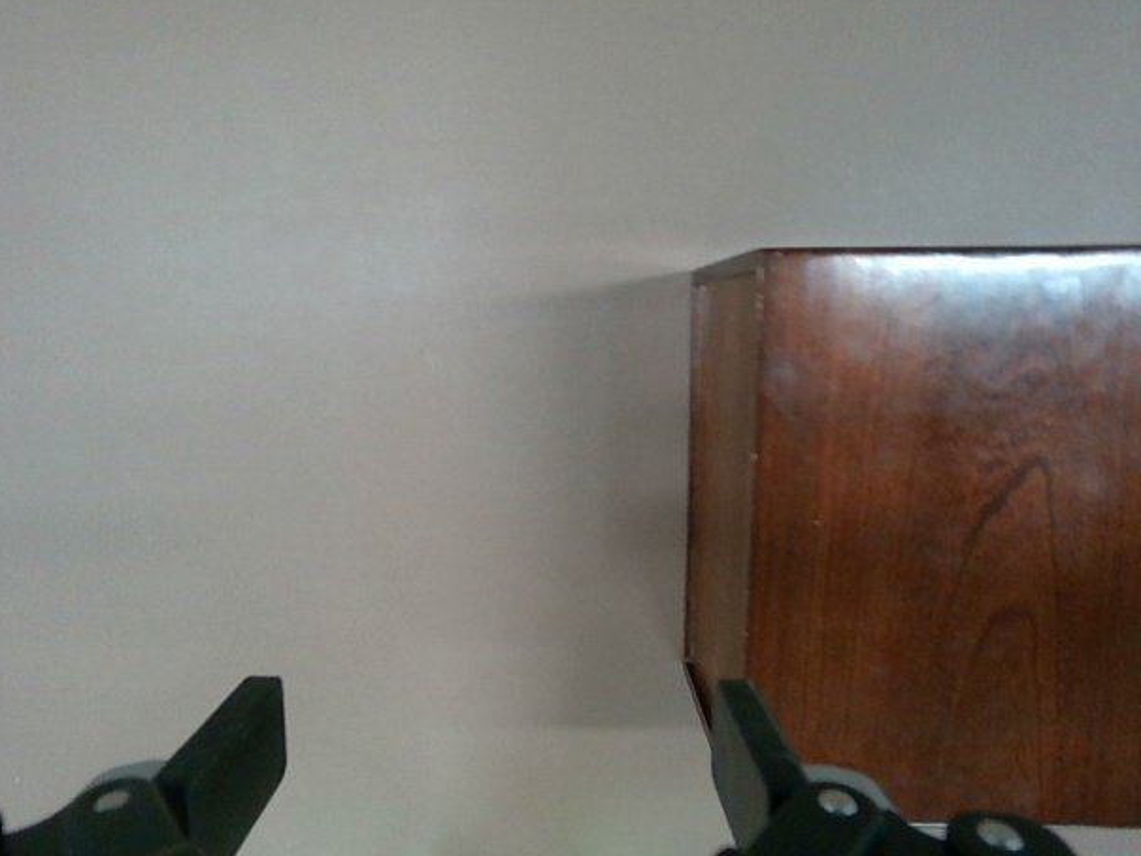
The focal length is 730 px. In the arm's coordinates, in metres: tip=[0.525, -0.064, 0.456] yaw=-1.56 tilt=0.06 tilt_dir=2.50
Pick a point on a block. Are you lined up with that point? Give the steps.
Block: at (917, 438)
Going straight down, the gripper lands at: (550, 442)
Offset right in the image ≈ 0.210 m
Offset up in the image ≈ 0.027 m
Image right, in the arm's axes = (cos(yaw), sin(yaw)) = (cos(-1.56), sin(-1.56)) = (0.011, -1.000)
Image up, in the arm's axes = (-sin(yaw), cos(yaw)) = (1.000, 0.011)
Move = offset right × image right + offset up × image up = 0.210 × (0.011, -1.000) + 0.027 × (1.000, 0.011) = (0.029, -0.210) m
Goal = tip + move = (0.525, -0.064) + (0.029, -0.210) = (0.554, -0.274) m
Distance to move = √(0.029² + (-0.210)²) = 0.212 m
Lined up (within 0.02 m)? 0.212 ≥ 0.02, so no
